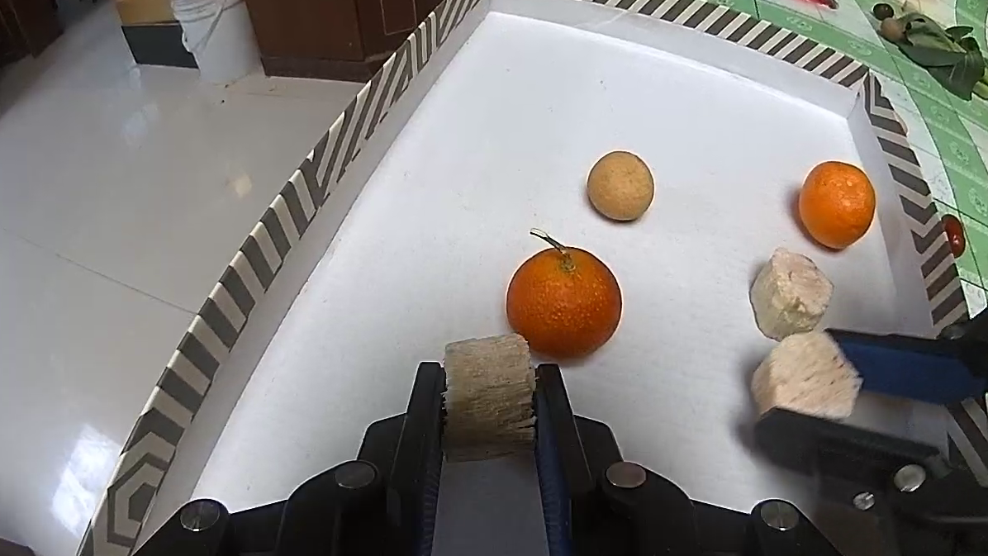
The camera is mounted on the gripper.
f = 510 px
### To tow the orange at (838, 202) over to the small brown fruit at (622, 187), which way should the robot drag it, left or right?
left

### Which side of the orange at (838, 202), right or left as the camera sees it, would you poke so that it slides closer to the small brown fruit at (622, 187)?
right

